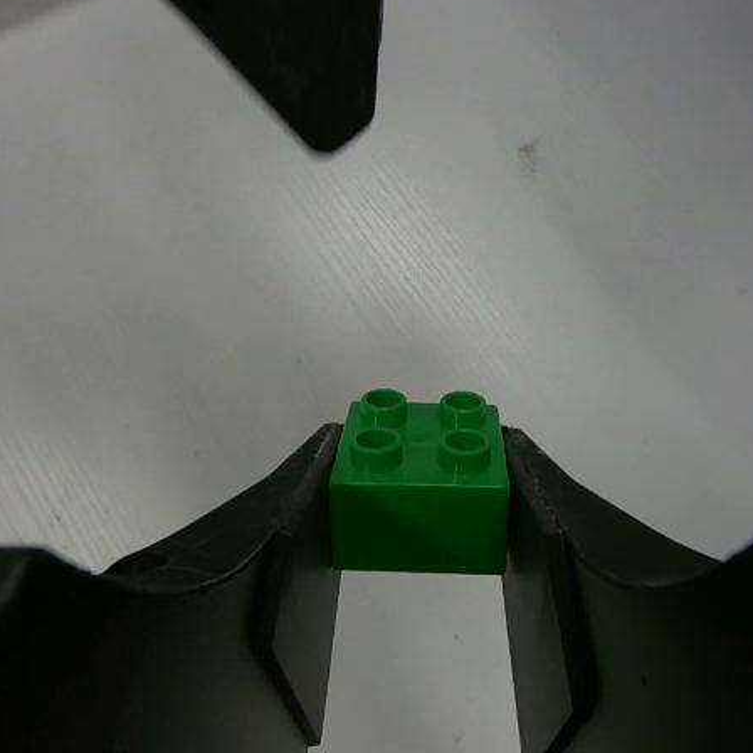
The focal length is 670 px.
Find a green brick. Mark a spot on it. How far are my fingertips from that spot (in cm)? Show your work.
Where the fingertips would meet: pixel (419, 439), depth ~ 14.9 cm
Green brick: pixel (419, 481), depth ~ 11.4 cm
Ahead = object depth - fingertip depth = 11.4 - 14.9 = -3.5 cm
Right of the fingertips ~ 0.0 cm
Down from the fingertips ~ 0.2 cm
Distance = sqrt(ahead**2 + right**2 + down**2) = sqrt((-3.5)**2 + 0.0**2 + 0.2**2) = 3.5 cm
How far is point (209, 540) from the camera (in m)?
0.084
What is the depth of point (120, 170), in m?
0.374
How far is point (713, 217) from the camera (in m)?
0.373
